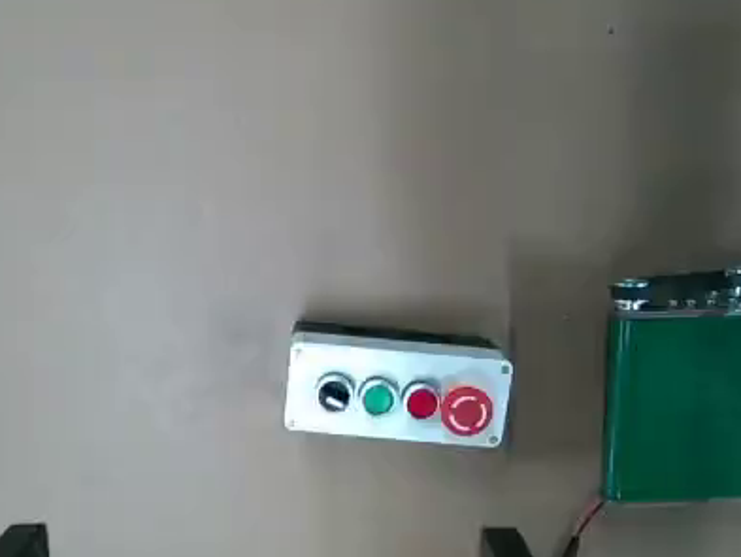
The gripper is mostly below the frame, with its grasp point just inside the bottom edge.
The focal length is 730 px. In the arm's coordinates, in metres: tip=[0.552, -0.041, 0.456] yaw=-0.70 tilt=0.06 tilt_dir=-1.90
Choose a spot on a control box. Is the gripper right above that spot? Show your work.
Control box: pixel (398, 401)
Spot straight below the gripper: (294, 259)
Offset right in the image: about 0.079 m
Offset up in the image: about -0.100 m
Image right, in the arm's axes = (cos(yaw), sin(yaw)) = (cos(-0.70), sin(-0.70)) = (0.765, -0.644)
Image up, in the arm's axes = (-sin(yaw), cos(yaw)) = (0.644, 0.765)
Move = offset right * image right + offset up * image up = 0.079 * (0.765, -0.644) + (-0.100) * (0.644, 0.765) = (-0.004, -0.127) m
New position = tip + move = (0.552, -0.041) + (-0.004, -0.127) = (0.548, -0.168) m
Length of the move = sqrt((-0.004)^2 + (-0.127)^2) = 0.127 m
Lined up (within 0.02 m)? 0.127 >= 0.02, so no
